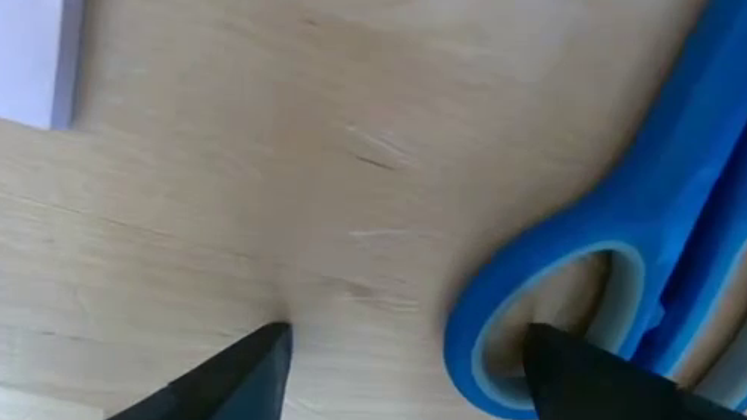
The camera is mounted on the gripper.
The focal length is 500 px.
sideways move to the blue-handled scissors at x=714, y=181 (centimetres; count left as positive) = -4.9
vertical aim offset for the blue-handled scissors at x=714, y=181, gripper frame (centimetres; count up as positive) = 3.9
